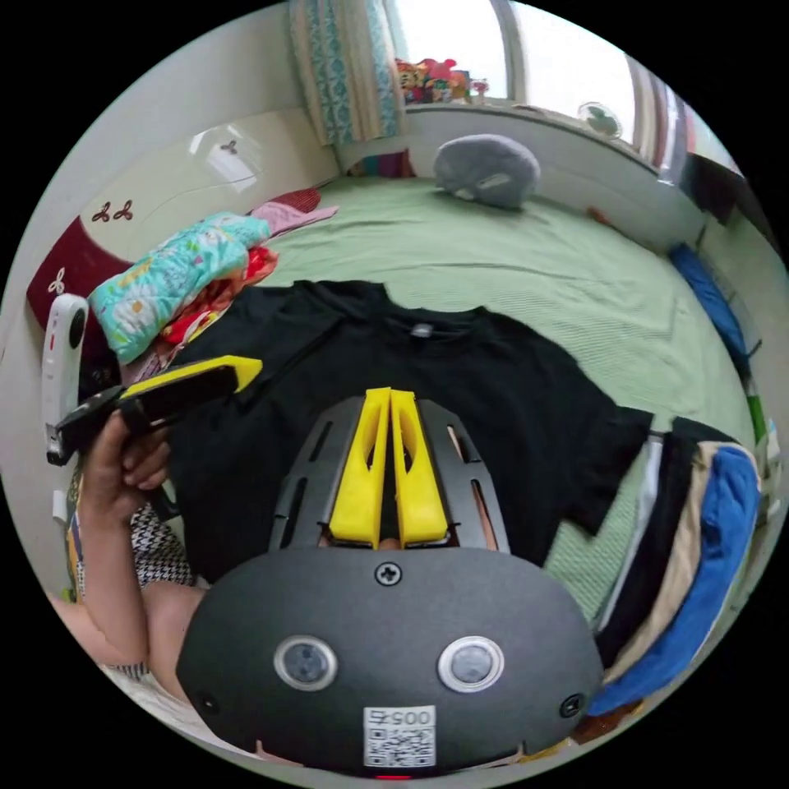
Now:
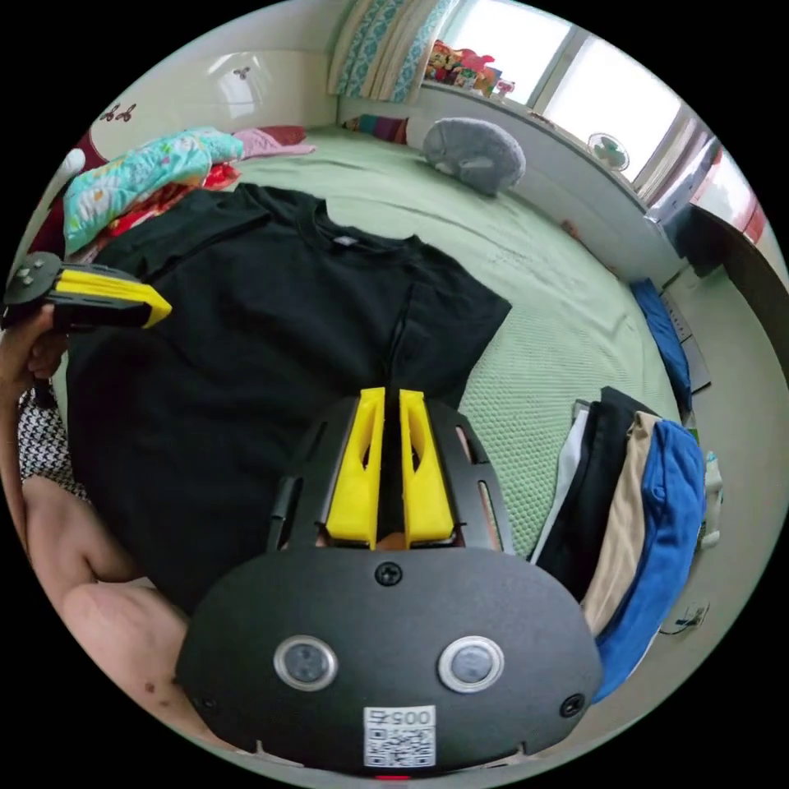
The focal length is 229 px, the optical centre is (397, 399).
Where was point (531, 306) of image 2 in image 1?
[598, 344]
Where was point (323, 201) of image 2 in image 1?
[382, 285]
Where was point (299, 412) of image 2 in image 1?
hidden
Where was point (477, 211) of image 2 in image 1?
[515, 236]
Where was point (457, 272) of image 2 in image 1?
[530, 338]
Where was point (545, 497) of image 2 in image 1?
[628, 531]
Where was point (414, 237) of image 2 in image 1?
[481, 307]
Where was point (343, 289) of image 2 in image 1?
[438, 387]
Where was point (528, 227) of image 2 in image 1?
[563, 234]
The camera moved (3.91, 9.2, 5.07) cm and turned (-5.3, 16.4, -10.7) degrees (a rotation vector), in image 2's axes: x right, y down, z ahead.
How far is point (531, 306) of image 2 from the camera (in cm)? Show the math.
Same point in image 1: (598, 344)
Lens distortion: too large to triangulate
Depth: about 34.6 cm
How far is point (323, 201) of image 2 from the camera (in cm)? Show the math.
Same point in image 1: (382, 285)
Lens distortion: too large to triangulate
Depth: about 29.2 cm
